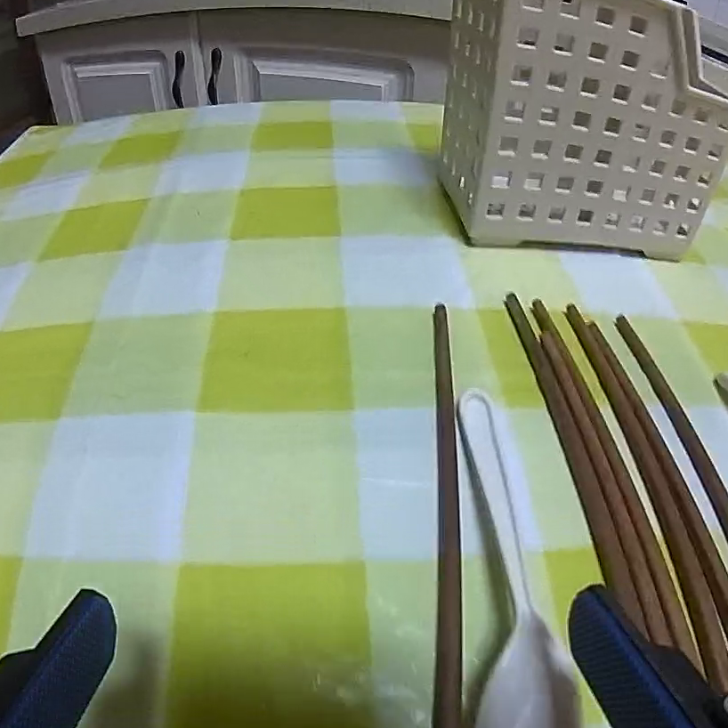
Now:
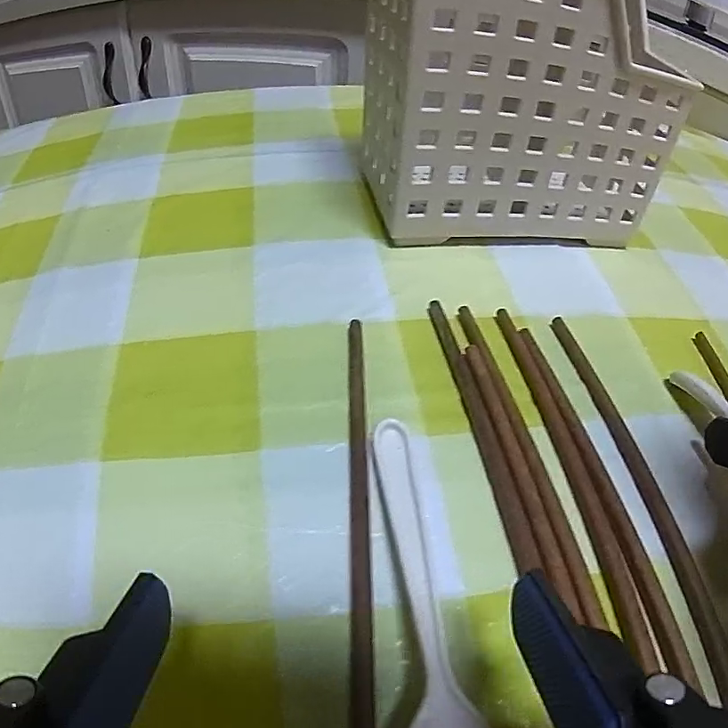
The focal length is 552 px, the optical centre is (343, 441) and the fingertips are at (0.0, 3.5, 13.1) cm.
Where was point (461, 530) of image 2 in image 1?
[540, 490]
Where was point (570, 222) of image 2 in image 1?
[630, 232]
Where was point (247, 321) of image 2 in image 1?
[338, 300]
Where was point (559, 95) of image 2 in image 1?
[625, 113]
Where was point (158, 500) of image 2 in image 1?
[253, 449]
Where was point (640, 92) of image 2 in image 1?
[695, 113]
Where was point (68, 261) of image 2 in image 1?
[160, 238]
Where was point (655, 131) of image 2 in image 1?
[708, 151]
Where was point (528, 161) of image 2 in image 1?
[595, 173]
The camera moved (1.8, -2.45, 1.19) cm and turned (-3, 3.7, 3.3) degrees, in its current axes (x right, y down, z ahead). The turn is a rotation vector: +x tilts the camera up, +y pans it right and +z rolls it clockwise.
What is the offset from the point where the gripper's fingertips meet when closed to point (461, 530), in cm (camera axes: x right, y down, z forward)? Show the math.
Same point in image 1: (540, 490)
Lens distortion: small
With the camera's turn undone = (540, 490) rotated by (3, -3.7, -3.3) degrees = (502, 450)
Parallax in y = 450 − 530 = -80 px
Pixels from centre = 450 − 441 = 9 px
Depth = (focal length × move down − pixels from centre × move ahead) ÷ parallax = (552 × (-2.45) − 9 × 1.19) ÷ (-80) = (-1352.4 − 10.71) ÷ (-80) = -1363.11 ÷ (-80) = 17.0 cm
Right of the camera = (x − centre x) × depth ÷ focal length = (461 − 343) × 17.0 ÷ 552 = 3.6 cm
Down from the camera = (y − centre y) × depth ÷ focal length = (530 − 441) × 17.0 ÷ 552 = 2.7 cm
Offset = (right, down, depth) − fingertips = (3.6, 2.7, 17.0) − (0.0, 3.5, 13.1) = (3.6, -0.8, 3.9) cm
Would the fingertips close on that exact spot? no
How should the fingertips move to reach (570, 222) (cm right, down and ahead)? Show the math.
Same point in image 1: (630, 232)
Lens distortion: too large to triangulate
Depth by eye ≈ 24.8 cm
Right of the camera ≈ 11.5 cm
Down from the camera ≈ -11.2 cm
Offset = (right, down, depth) − fingertips = (11.5, -11.2, 24.8) − (0.0, 3.5, 13.1) = (11.5, -14.7, 11.7) cm
Would the fingertips close on that exact spot? no
